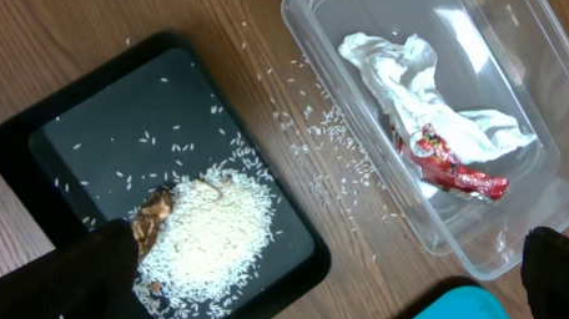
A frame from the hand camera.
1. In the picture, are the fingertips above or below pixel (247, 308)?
Above.
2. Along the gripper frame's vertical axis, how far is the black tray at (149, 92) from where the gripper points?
9.0 cm down.
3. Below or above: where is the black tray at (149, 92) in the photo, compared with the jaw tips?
Above.
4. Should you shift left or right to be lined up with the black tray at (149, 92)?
Left.
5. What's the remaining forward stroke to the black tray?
27.5 cm.
